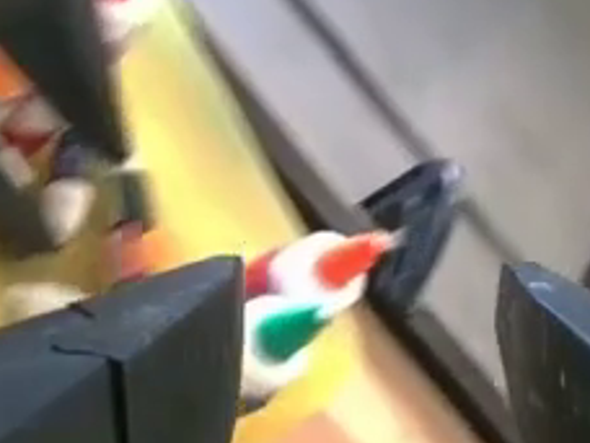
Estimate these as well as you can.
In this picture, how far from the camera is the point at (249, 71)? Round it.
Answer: roughly 1.74 meters
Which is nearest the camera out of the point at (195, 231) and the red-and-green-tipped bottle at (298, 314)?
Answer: the red-and-green-tipped bottle at (298, 314)
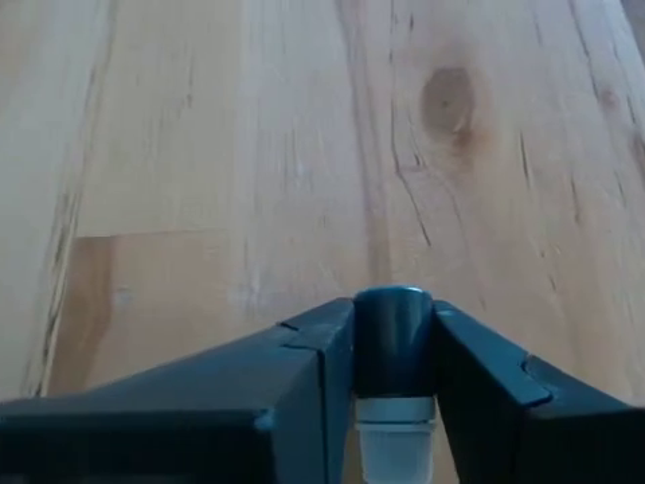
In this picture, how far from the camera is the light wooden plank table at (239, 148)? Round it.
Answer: roughly 0.12 meters
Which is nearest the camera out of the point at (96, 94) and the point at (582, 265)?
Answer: the point at (582, 265)
